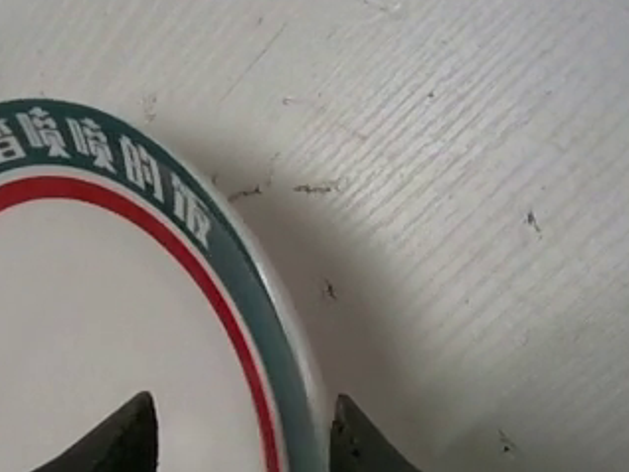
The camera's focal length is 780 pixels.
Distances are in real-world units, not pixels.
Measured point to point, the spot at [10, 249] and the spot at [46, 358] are 3 cm apart.
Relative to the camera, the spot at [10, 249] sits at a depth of 23 cm.
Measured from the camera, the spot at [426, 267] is 18 cm away.
